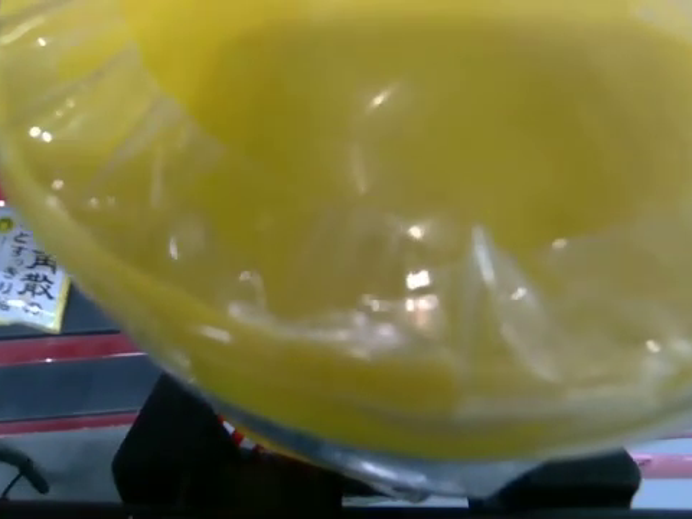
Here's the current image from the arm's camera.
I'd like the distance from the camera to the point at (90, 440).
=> 987 millimetres
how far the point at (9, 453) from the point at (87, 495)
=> 185 millimetres
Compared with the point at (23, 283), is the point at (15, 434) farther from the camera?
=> Yes
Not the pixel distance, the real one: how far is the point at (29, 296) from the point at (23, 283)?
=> 20 millimetres
